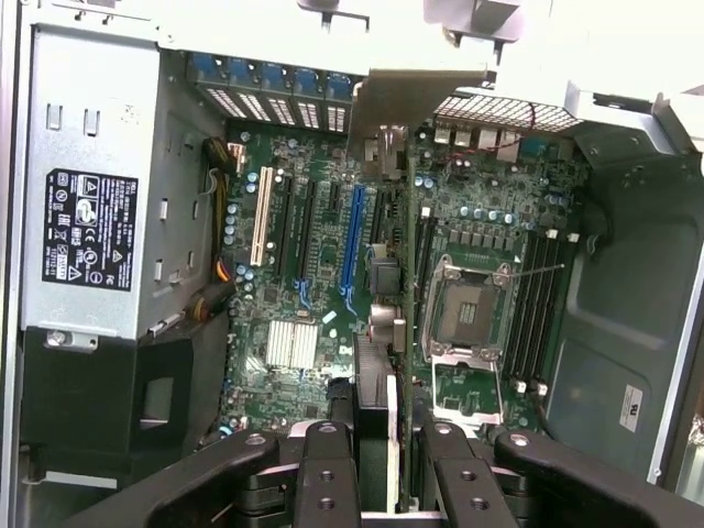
the gpu at pixel column 380, row 396 observed depth (inches)	5
the surface at column 282, row 314 behind the surface at column 271, row 35 (depth) (inches)	7
deeper object, the surface at column 238, row 442 vs the surface at column 496, row 319	surface at column 496, row 319
